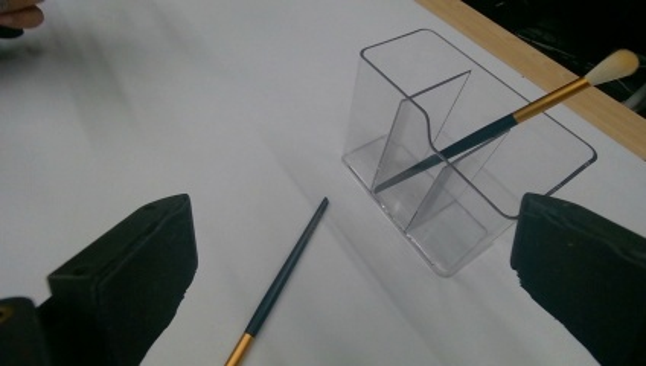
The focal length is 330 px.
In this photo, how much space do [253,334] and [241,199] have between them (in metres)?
0.099

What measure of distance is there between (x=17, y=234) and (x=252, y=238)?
159mm

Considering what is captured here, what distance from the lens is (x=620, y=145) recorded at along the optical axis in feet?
1.048

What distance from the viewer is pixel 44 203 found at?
9.43 inches

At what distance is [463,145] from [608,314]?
6.04 inches

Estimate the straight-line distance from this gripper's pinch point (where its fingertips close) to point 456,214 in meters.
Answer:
0.100

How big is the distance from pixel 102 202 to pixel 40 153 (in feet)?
0.253

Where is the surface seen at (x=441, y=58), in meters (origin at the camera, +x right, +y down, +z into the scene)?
(0.079, -0.083, 0.220)

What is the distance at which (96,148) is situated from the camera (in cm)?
27.0

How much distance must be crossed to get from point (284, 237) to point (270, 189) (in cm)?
4.2

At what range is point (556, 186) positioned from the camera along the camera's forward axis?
172mm

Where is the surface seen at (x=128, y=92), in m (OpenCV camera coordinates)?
(-0.182, -0.085, 0.309)

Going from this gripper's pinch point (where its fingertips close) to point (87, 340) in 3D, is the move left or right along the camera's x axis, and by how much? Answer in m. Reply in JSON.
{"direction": "left", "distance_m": 0.049}

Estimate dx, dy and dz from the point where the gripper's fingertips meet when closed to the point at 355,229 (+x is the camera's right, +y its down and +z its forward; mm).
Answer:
(16, 28, 133)

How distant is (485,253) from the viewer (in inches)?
9.54

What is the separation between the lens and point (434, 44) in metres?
0.219

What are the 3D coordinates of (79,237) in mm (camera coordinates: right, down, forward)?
(-167, 37, 226)

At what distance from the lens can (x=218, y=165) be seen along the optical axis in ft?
0.886

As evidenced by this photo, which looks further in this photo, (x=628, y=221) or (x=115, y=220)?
(x=628, y=221)

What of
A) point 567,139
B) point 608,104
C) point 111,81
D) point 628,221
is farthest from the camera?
point 608,104

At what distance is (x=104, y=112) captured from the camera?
0.293 m

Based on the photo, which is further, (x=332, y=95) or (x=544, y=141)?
(x=332, y=95)

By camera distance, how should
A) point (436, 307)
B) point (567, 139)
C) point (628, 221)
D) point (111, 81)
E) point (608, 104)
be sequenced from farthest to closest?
point (608, 104)
point (111, 81)
point (628, 221)
point (436, 307)
point (567, 139)

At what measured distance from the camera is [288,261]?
8.84 inches

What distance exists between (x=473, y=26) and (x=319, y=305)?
1.439 ft

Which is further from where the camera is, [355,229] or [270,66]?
[270,66]

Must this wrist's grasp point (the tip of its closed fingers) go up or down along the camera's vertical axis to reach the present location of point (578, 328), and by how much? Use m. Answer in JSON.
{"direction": "down", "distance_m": 0.025}
